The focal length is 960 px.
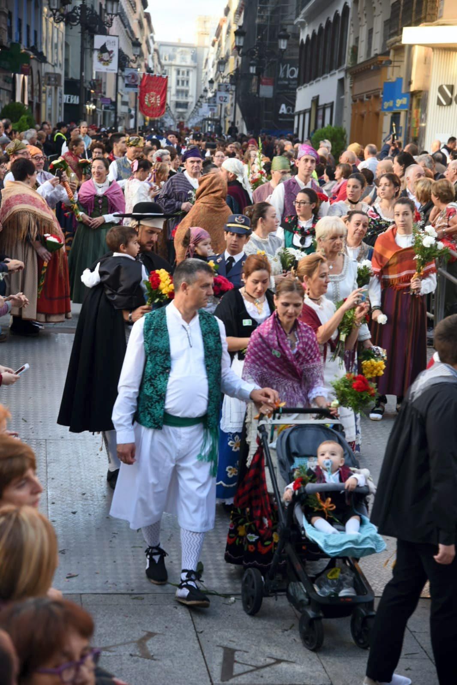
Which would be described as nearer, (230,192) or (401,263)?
(401,263)

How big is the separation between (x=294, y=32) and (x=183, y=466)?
211 feet

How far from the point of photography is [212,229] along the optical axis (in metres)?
9.88

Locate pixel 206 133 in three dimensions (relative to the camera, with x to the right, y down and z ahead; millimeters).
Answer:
(-1412, -13379, 61281)

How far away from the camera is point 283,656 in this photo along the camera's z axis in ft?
14.9

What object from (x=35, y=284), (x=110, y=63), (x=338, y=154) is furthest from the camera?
(x=110, y=63)

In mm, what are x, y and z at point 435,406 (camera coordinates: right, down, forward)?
(839, 259, 3881)

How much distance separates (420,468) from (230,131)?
4425cm

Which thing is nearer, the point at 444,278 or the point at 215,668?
the point at 215,668

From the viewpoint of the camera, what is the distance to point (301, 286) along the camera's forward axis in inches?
217

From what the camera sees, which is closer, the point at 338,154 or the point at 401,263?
the point at 401,263

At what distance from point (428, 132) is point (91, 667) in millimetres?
26185

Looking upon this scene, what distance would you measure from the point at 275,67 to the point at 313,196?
5742 cm

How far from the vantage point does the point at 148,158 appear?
17.7 m

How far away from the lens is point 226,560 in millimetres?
5465

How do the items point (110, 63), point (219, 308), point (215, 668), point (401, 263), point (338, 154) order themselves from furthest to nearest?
1. point (110, 63)
2. point (338, 154)
3. point (401, 263)
4. point (219, 308)
5. point (215, 668)

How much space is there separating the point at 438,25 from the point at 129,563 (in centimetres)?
2368

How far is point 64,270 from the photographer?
11.1 meters

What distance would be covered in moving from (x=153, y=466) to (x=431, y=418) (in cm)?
177

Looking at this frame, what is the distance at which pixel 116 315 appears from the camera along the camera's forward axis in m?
6.55

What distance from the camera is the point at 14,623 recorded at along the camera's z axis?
2207mm

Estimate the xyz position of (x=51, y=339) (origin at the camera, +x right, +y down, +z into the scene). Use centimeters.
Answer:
(-208, -4, 1123)

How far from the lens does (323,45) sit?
50.1 m
